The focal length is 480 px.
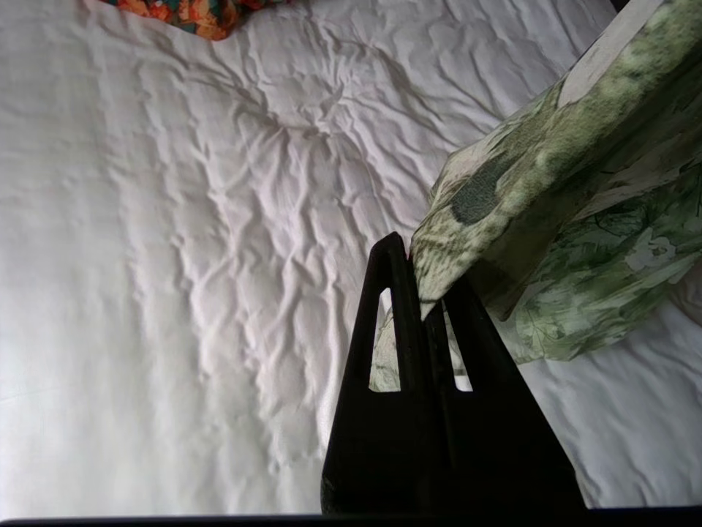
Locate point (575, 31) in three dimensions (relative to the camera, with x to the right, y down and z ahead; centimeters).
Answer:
(41.7, -43.1, 85.4)

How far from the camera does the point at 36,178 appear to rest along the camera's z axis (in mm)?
695

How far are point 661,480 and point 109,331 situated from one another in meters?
0.734

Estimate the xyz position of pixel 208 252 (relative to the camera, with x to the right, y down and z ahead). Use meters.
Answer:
(-0.200, -0.016, 0.668)

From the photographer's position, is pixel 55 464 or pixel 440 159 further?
pixel 440 159

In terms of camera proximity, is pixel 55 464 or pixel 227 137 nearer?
pixel 55 464

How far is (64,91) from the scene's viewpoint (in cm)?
75.4

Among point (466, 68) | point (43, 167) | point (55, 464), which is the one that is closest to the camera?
point (55, 464)

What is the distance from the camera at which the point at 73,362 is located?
0.597m

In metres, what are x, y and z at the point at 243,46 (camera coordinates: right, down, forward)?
(-0.185, -0.376, 0.819)

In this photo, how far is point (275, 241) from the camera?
680mm

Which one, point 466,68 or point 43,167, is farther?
point 466,68

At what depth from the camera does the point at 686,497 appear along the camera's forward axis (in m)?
0.567

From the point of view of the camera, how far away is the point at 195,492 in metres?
0.546

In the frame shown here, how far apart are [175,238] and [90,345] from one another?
0.178 meters

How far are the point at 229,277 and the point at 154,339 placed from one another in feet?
0.411

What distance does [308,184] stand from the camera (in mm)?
713

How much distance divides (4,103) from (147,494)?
62.8cm

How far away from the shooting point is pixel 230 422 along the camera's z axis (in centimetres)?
58.1

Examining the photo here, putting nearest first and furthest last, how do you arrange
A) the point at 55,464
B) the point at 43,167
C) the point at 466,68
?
the point at 55,464 → the point at 43,167 → the point at 466,68

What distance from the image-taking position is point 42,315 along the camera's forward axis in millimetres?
619

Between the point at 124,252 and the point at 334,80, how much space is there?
43.5cm

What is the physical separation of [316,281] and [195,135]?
0.307 meters
